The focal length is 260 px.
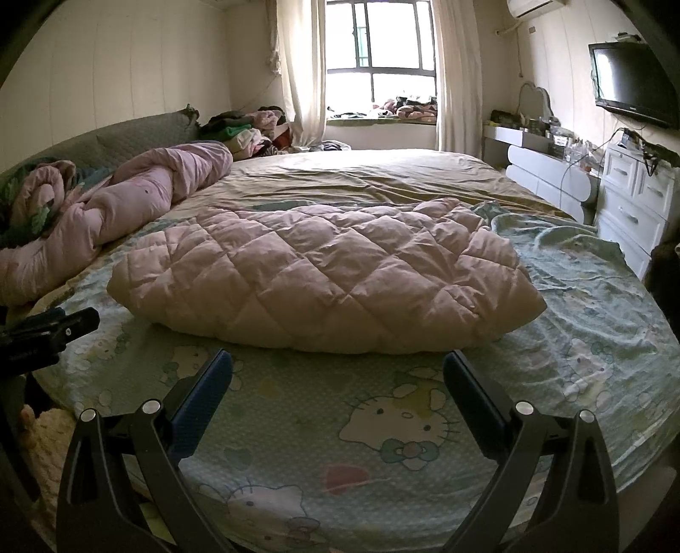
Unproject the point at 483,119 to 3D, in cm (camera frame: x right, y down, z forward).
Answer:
(158.1, -173.9, 213.2)

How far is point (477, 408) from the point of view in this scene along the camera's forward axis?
73 mm

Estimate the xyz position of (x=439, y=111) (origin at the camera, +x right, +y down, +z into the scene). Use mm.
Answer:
(1050, -1736, 2146)

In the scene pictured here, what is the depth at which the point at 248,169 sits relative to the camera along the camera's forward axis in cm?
138.4

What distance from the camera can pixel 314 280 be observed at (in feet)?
0.875

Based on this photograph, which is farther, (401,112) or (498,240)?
(401,112)

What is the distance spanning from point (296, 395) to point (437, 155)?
1.529m

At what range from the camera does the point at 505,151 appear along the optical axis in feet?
6.856

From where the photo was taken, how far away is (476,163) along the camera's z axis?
3.934 ft

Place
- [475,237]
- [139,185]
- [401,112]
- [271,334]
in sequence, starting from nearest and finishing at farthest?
[271,334] → [475,237] → [139,185] → [401,112]

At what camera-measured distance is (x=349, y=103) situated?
2.734 m

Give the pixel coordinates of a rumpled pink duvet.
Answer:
(106, 212)

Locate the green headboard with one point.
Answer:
(127, 141)

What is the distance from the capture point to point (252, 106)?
2.426 meters

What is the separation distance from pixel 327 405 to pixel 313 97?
9.171 ft

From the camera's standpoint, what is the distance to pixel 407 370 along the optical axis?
261mm

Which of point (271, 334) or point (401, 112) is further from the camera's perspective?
point (401, 112)

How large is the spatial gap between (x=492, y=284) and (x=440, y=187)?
2.101ft

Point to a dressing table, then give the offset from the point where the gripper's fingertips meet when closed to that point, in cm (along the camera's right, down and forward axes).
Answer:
(535,141), offset (160.7, -116.0, 131.0)

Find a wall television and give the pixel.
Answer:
(633, 81)

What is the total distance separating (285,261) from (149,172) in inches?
39.20
